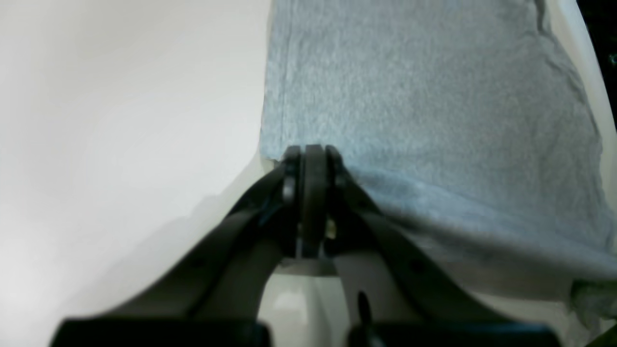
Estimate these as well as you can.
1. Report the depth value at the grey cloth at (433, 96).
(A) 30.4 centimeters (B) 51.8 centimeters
A
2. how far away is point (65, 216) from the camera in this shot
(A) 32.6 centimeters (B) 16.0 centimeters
B
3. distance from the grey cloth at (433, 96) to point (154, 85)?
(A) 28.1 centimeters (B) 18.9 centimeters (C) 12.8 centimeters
A
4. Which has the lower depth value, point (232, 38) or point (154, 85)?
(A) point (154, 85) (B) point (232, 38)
A
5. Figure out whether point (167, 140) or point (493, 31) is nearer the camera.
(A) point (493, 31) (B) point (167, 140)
B
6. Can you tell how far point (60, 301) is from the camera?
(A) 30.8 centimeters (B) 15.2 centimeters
B
